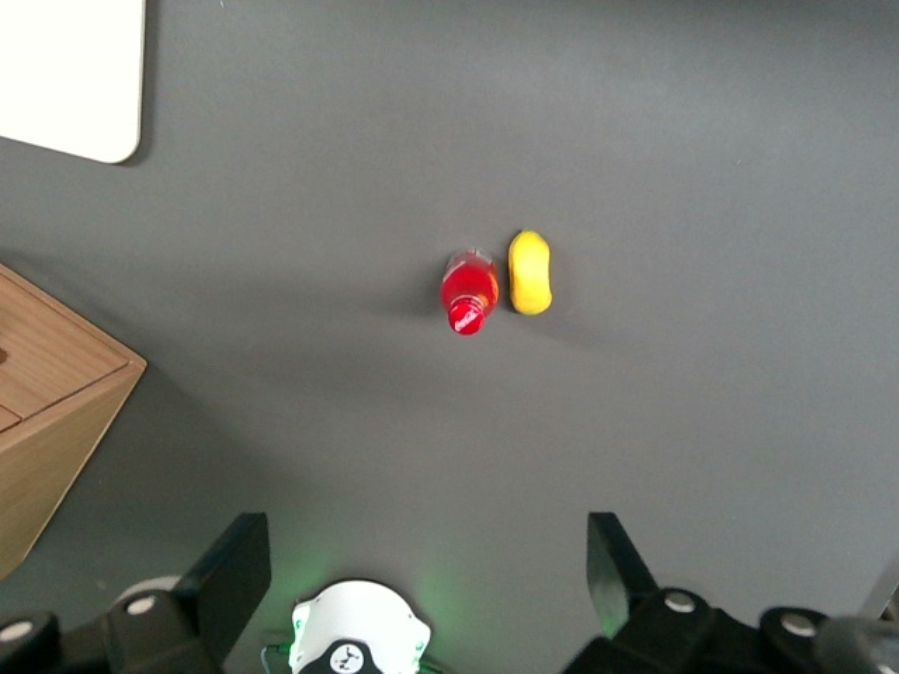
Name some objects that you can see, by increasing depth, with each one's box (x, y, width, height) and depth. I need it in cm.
1. red ketchup bottle: [441, 249, 58, 87]; 44.5 cm
2. yellow sponge: [508, 230, 44, 85]; 52.5 cm
3. white board: [0, 0, 145, 163]; 52.5 cm
4. wooden box: [0, 265, 146, 314]; 52.6 cm

